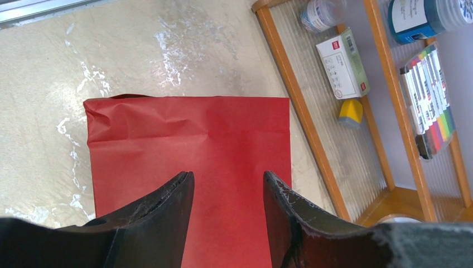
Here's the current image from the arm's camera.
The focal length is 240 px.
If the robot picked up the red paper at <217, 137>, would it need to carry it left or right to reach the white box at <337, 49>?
right
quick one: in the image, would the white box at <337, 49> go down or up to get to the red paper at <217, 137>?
down
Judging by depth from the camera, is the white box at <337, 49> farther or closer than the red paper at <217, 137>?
farther
